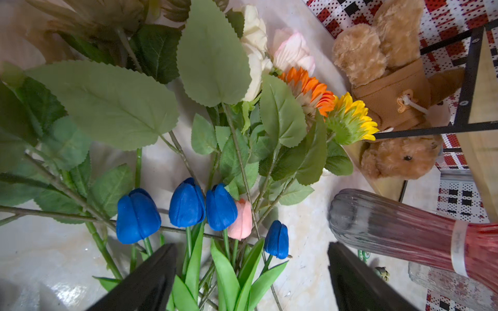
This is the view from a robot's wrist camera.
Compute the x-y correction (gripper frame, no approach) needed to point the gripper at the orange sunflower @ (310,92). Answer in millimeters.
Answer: right: 77 millimeters, up: 51 millimeters
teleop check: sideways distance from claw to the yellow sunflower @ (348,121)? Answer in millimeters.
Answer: right: 139 millimeters
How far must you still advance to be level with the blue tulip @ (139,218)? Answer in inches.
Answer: 1.9 inches
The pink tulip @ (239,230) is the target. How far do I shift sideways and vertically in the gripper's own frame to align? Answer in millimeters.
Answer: left: 14 millimeters, down: 80 millimeters
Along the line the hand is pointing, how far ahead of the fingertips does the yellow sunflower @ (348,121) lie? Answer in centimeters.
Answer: 18.2 centimeters
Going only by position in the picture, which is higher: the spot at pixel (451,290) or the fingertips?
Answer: the fingertips
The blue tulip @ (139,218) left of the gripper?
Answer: yes
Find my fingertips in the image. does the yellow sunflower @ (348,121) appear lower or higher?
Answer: higher
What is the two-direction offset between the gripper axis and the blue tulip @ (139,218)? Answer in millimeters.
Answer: left: 98 millimeters, down: 28 millimeters
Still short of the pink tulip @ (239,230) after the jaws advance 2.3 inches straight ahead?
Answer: yes
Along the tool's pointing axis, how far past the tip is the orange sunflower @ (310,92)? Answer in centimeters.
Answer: 17.6 centimeters
